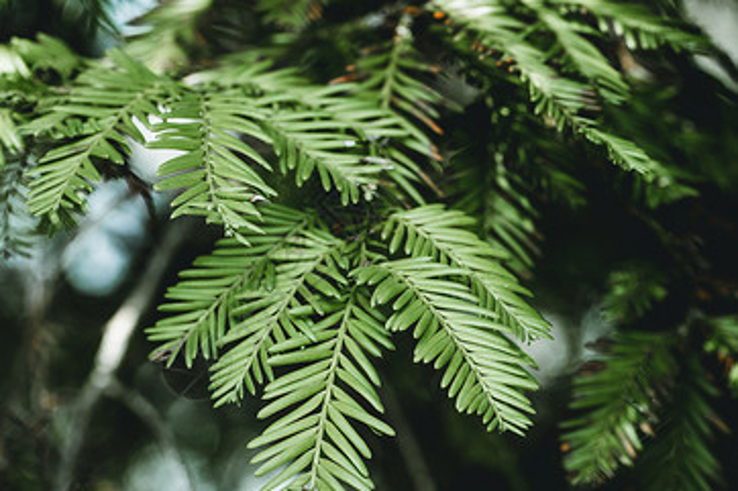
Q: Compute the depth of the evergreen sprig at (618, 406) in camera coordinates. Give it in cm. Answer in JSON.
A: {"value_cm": 39.4}
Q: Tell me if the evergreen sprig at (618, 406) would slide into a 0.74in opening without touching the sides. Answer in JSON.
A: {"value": false}
